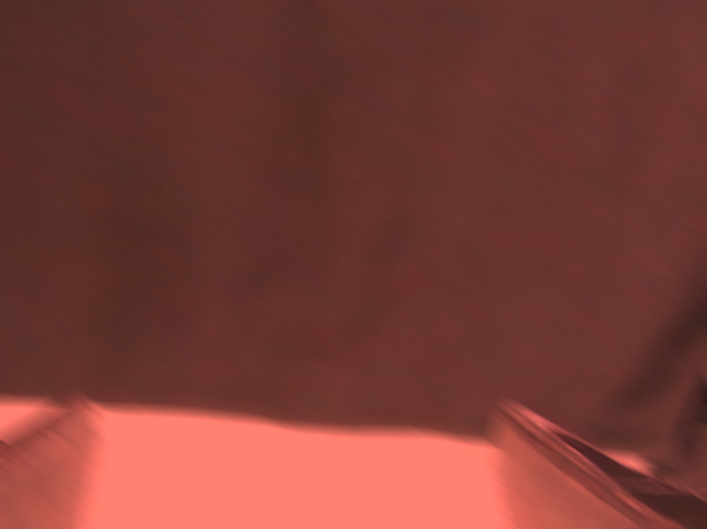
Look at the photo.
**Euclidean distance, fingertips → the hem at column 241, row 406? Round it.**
The distance separating the hem at column 241, row 406 from the fingertips is 10 cm.

